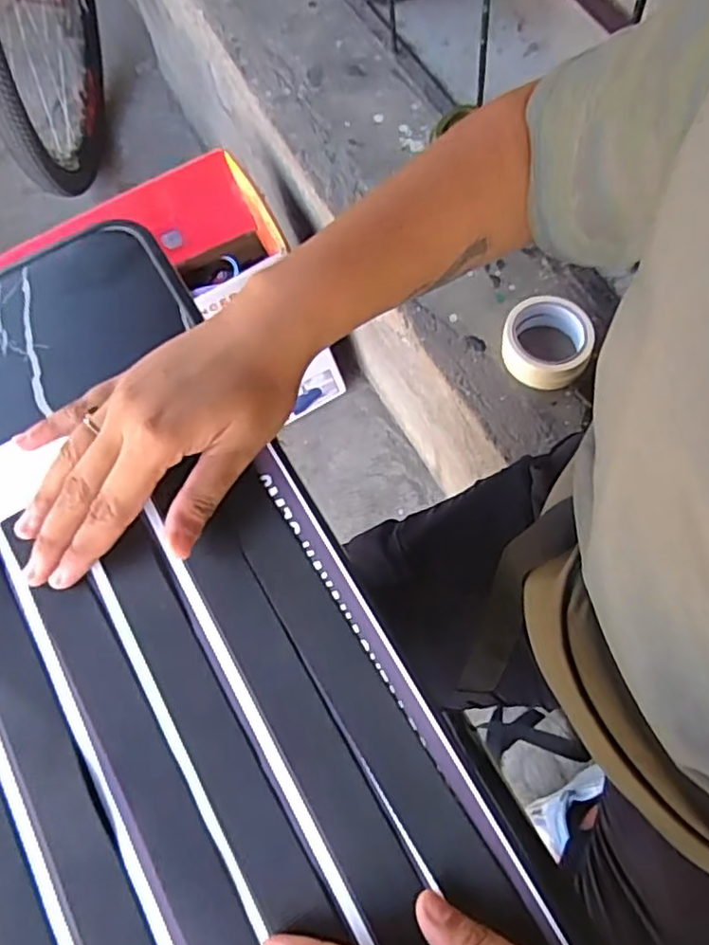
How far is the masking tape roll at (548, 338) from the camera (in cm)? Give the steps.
Endpoints: (548, 295), (548, 392)
Real size ≈ 10.9 cm
Apparent size = 392 - 295 = 97 px
Focal length ≈ 650 px
Distance = focal length * real size / apparent size = 650 * 10.9 / 97 = 73.0 cm
